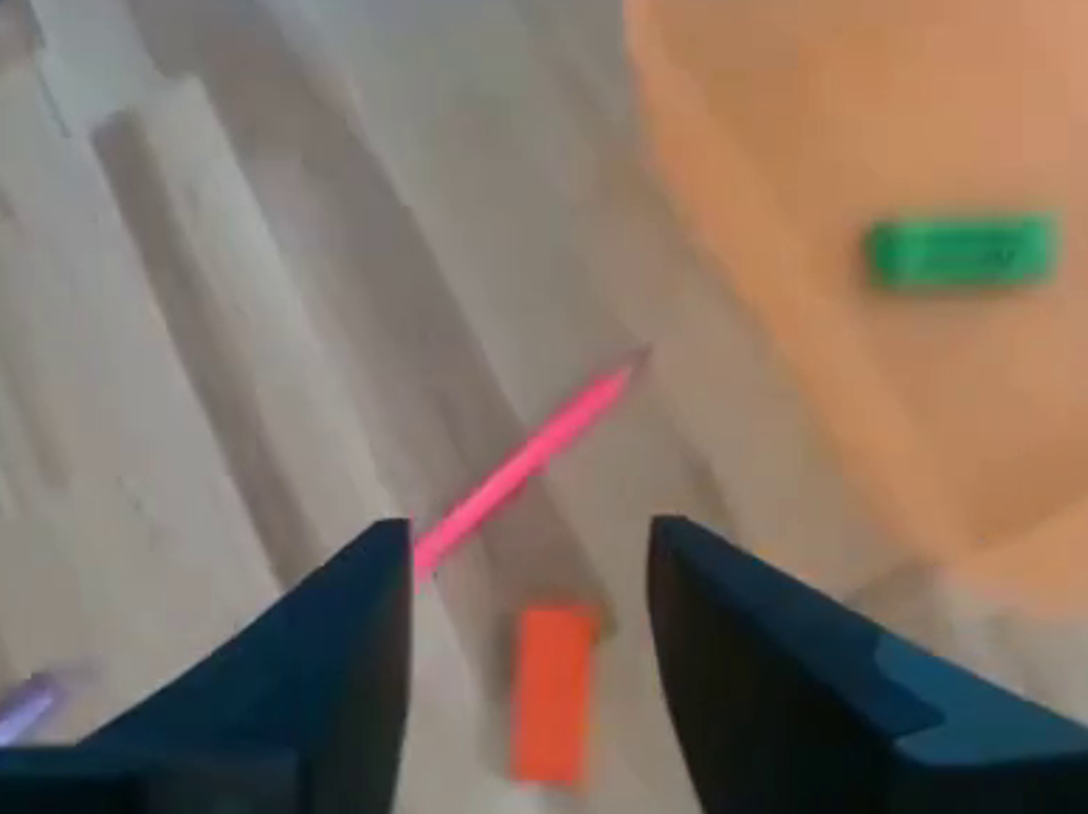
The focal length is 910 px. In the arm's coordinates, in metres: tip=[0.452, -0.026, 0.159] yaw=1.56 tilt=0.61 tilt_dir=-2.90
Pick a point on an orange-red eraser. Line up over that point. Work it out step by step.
Orange-red eraser: pixel (553, 680)
Going straight down, the gripper lands at: (588, 589)
Offset right in the image ~ -0.011 m
Offset up in the image ~ -0.025 m
Image right, in the arm's axes = (cos(yaw), sin(yaw)) = (cos(1.56), sin(1.56)) = (0.011, 1.000)
Image up, in the arm's axes = (-sin(yaw), cos(yaw)) = (-1.000, 0.011)
Move = offset right * image right + offset up * image up = -0.011 * (0.011, 1.000) + (-0.025) * (-1.000, 0.011) = (0.025, -0.011) m
New position = tip + move = (0.452, -0.026) + (0.025, -0.011) = (0.477, -0.037) m
Length of the move = sqrt(0.025**2 + (-0.011)**2) = 0.027 m
Lined up before the move (within 0.02 m)? 0.027 >= 0.02, so no
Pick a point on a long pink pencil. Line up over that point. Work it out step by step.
Long pink pencil: pixel (596, 398)
Going straight down, the gripper lands at: (588, 589)
Offset right in the image ~ 0.004 m
Offset up in the image ~ 0.056 m
Image right, in the arm's axes = (cos(yaw), sin(yaw)) = (cos(1.56), sin(1.56)) = (0.011, 1.000)
Image up, in the arm's axes = (-sin(yaw), cos(yaw)) = (-1.000, 0.011)
Move = offset right * image right + offset up * image up = 0.004 * (0.011, 1.000) + 0.056 * (-1.000, 0.011) = (-0.056, 0.005) m
New position = tip + move = (0.452, -0.026) + (-0.056, 0.005) = (0.396, -0.021) m
Length of the move = sqrt((-0.056)**2 + 0.005**2) = 0.056 m
Lined up before the move (within 0.02 m)? 0.056 >= 0.02, so no
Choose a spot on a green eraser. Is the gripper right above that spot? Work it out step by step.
Green eraser: pixel (979, 252)
Going straight down, the gripper lands at: (588, 589)
Offset right in the image ~ 0.114 m
Offset up in the image ~ 0.094 m
Image right, in the arm's axes = (cos(yaw), sin(yaw)) = (cos(1.56), sin(1.56)) = (0.011, 1.000)
Image up, in the arm's axes = (-sin(yaw), cos(yaw)) = (-1.000, 0.011)
Move = offset right * image right + offset up * image up = 0.114 * (0.011, 1.000) + 0.094 * (-1.000, 0.011) = (-0.093, 0.115) m
New position = tip + move = (0.452, -0.026) + (-0.093, 0.115) = (0.359, 0.089) m
Length of the move = sqrt((-0.093)**2 + 0.115**2) = 0.148 m
Lined up (within 0.02 m)? 0.148 >= 0.02, so no
